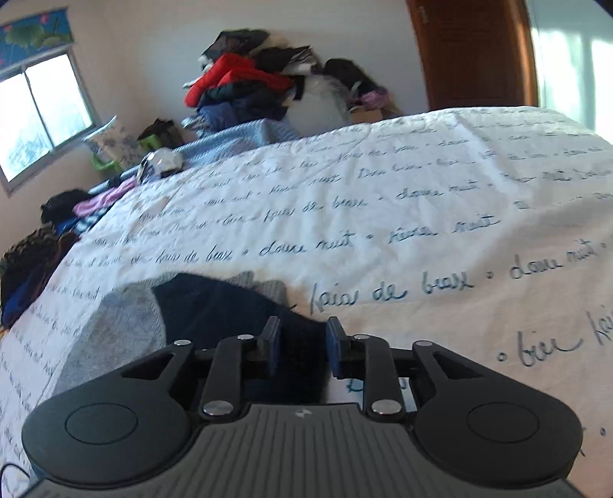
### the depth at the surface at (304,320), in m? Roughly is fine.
It's roughly 0.17 meters from the lens.

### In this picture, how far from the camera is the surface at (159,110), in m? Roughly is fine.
That's 2.30 meters.

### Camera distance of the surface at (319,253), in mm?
Close to 250 millimeters.

